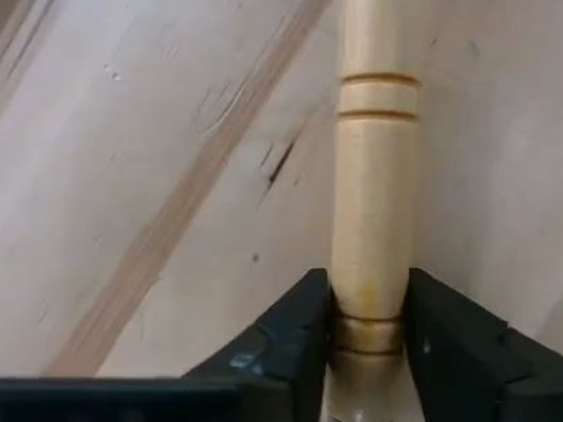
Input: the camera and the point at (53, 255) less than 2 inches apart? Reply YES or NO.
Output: NO
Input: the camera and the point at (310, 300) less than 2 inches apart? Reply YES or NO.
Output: NO
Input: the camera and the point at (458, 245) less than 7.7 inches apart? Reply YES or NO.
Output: YES
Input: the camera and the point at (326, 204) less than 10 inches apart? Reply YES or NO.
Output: YES
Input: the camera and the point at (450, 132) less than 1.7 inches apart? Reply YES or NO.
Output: NO
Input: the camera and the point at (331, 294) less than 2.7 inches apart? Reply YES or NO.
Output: NO
